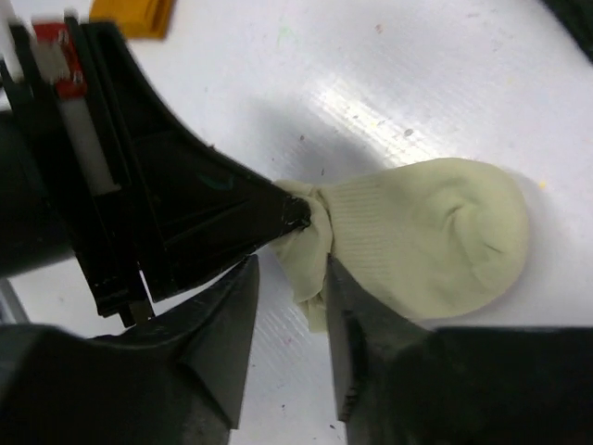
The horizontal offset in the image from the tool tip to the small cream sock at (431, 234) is 6.6 centimeters to the right.
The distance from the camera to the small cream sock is 17.4 centimeters.
